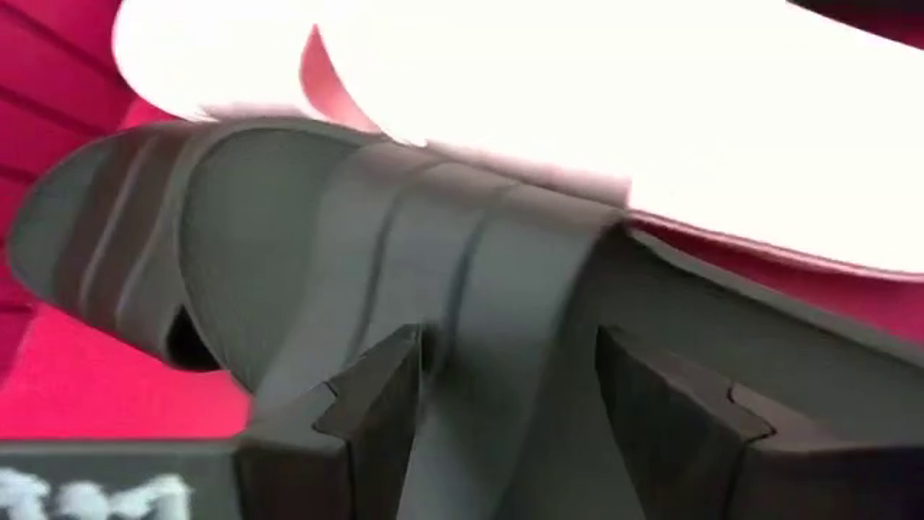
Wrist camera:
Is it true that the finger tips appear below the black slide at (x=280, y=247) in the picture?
Yes
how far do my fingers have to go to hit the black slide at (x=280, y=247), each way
Left: 6.6 centimeters, up: 1.0 centimeters, forward: 3.7 centimeters
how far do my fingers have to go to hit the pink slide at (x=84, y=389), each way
Left: 17.9 centimeters, down: 6.9 centimeters, forward: 7.6 centimeters
